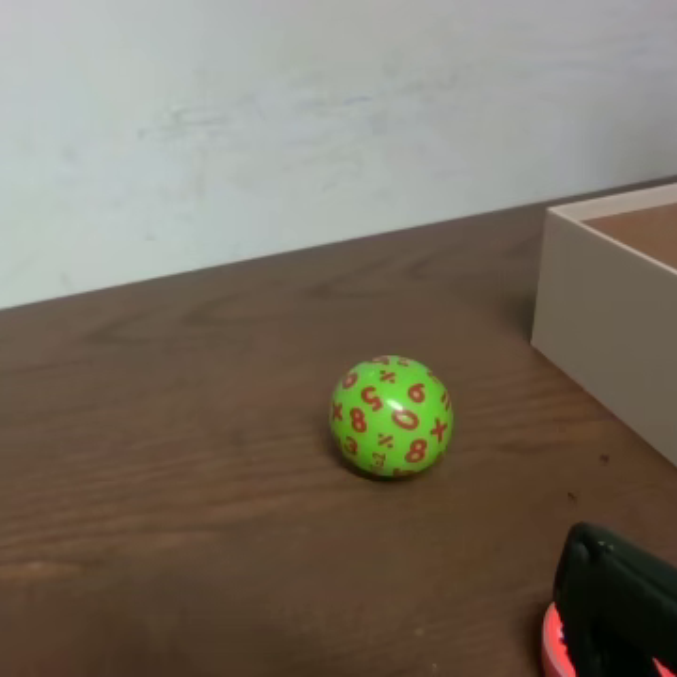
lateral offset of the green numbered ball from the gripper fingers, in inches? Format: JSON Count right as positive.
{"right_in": 2.7}
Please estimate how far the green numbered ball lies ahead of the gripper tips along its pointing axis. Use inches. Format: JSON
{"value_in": 7.6}
